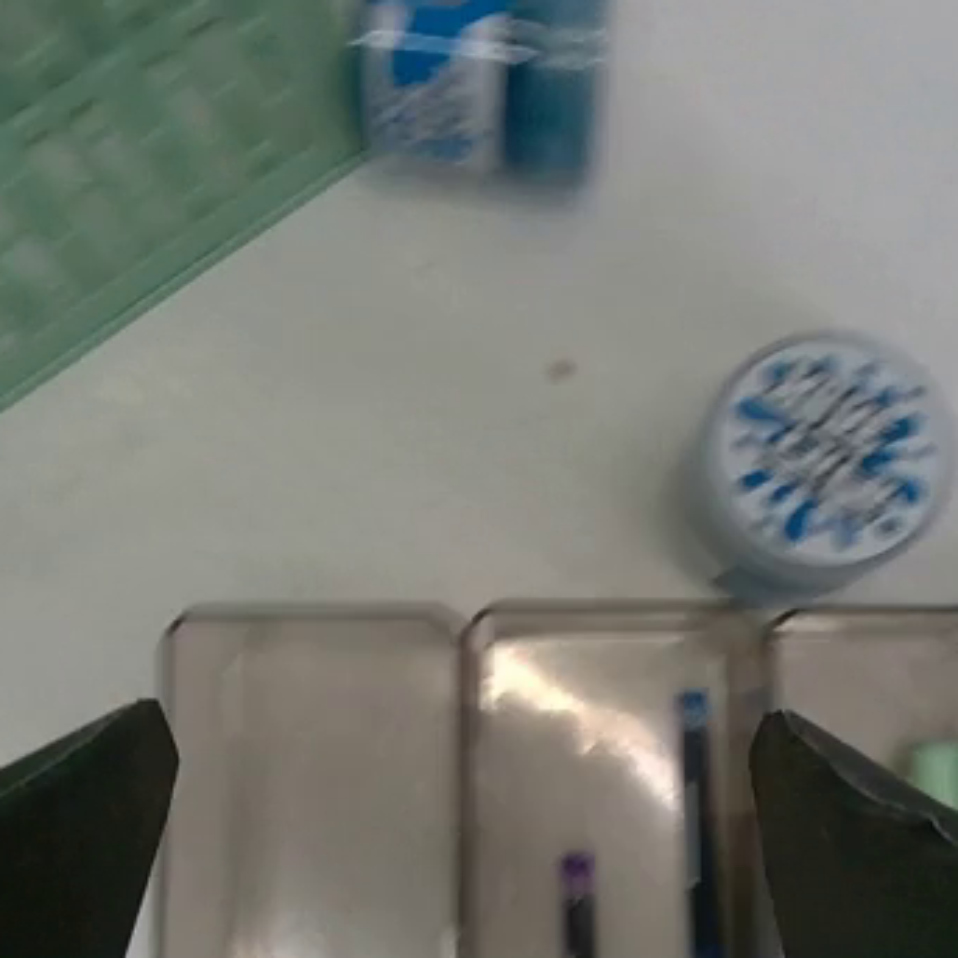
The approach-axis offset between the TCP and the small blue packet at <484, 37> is 0.231 meters.
